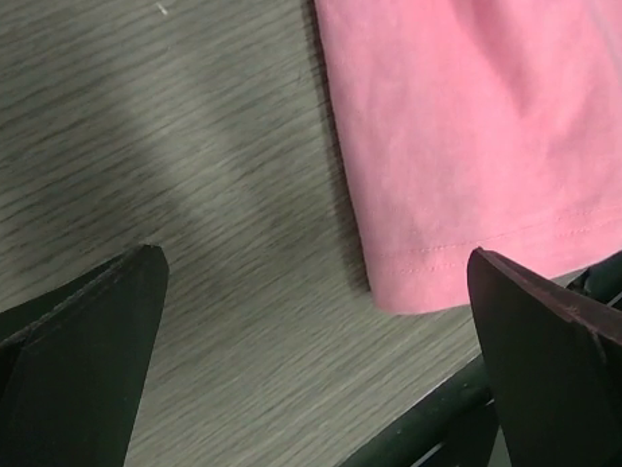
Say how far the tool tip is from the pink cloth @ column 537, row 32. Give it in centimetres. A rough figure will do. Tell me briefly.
Roughly 11 cm.

